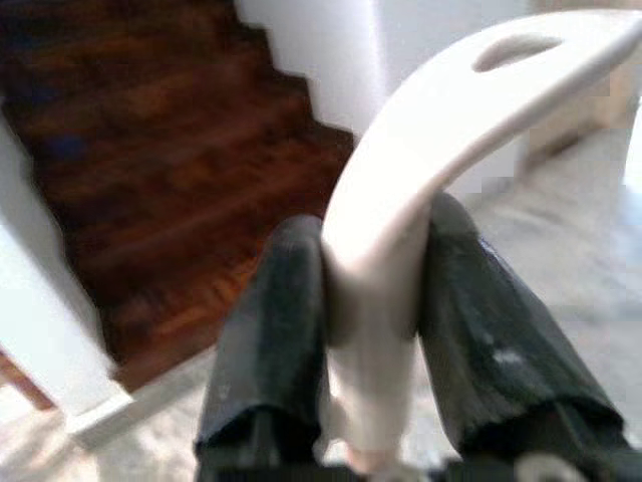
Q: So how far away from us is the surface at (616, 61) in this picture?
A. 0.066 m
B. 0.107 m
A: A
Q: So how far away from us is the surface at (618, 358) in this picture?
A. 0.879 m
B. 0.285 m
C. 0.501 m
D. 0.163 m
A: A
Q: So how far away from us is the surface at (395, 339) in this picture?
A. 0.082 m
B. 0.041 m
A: A
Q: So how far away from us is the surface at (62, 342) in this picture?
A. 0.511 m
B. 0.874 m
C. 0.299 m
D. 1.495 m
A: B
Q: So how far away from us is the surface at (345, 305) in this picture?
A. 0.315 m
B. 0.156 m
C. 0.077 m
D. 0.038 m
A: C
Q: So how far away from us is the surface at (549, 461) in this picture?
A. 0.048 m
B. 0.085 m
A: B
